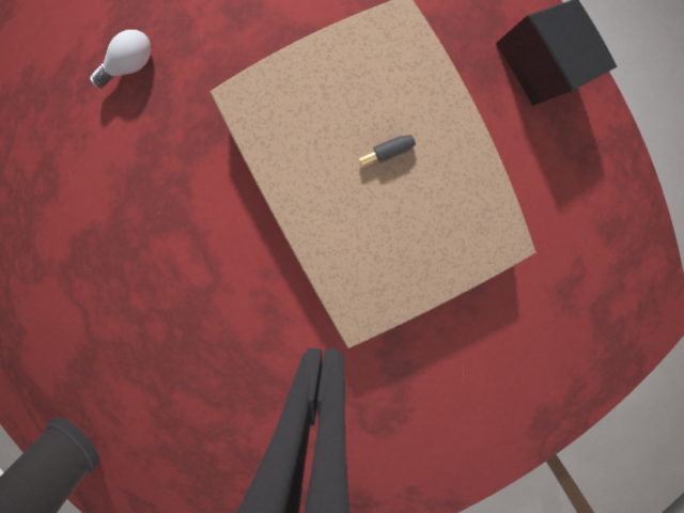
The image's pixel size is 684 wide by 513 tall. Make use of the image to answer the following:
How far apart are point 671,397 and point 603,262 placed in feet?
7.541

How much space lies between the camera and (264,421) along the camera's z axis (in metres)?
0.282

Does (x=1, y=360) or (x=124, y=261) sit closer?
(x=124, y=261)

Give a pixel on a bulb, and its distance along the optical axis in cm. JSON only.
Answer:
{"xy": [123, 57], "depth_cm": 18.5}

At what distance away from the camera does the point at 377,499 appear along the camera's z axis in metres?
0.305

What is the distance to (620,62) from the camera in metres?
0.913

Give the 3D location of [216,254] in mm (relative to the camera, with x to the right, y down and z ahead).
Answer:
(-97, -1, 249)

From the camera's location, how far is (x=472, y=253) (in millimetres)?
204

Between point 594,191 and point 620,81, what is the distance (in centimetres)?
136.1

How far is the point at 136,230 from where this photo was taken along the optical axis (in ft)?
0.808

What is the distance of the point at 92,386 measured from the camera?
0.285 m

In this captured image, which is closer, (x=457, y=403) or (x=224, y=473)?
(x=457, y=403)

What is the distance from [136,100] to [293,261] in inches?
7.51

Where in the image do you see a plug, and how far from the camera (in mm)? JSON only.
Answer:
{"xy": [388, 150], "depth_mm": 182}

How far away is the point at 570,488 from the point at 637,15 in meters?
2.079

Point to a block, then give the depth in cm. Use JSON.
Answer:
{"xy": [556, 51], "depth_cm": 15.7}

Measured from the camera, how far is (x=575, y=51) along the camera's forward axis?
6.12 inches

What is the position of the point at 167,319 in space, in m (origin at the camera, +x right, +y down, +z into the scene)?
(-0.152, 0.054, 0.263)

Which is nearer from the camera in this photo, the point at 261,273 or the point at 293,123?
the point at 293,123

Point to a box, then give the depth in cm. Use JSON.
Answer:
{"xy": [376, 211], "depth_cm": 20.0}

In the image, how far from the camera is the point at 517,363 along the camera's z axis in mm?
264
